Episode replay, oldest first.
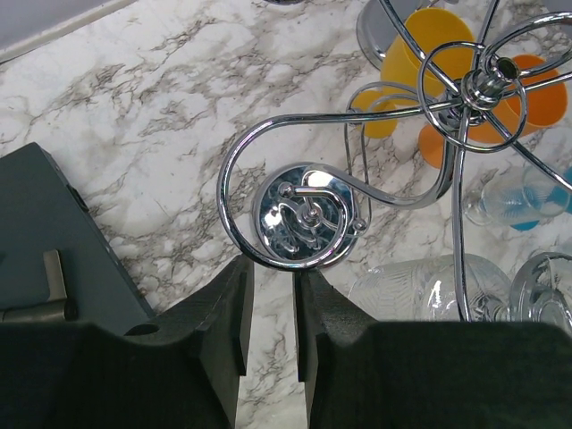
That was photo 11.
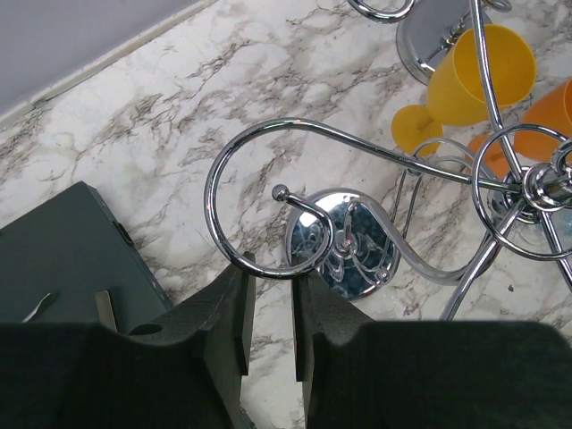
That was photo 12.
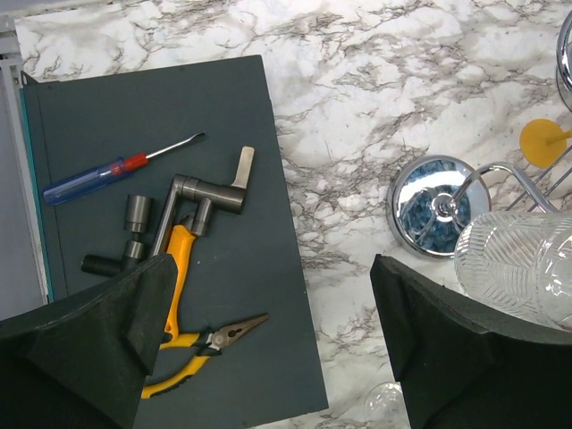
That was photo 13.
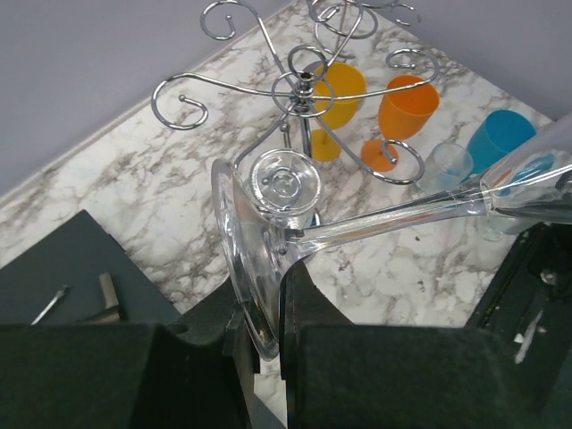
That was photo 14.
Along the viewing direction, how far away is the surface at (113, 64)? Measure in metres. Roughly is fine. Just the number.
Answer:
0.61
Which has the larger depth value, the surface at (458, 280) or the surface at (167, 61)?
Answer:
surface at (167, 61)
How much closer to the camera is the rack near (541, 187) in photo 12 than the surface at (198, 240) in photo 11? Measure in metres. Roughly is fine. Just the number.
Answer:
0.30
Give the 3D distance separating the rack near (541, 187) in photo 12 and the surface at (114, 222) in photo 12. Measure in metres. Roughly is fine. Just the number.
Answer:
0.40
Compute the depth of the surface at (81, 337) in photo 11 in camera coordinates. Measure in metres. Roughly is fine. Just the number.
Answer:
0.04
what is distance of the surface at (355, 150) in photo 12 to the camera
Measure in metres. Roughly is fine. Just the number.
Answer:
0.48
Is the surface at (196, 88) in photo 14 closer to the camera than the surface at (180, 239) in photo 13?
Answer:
no
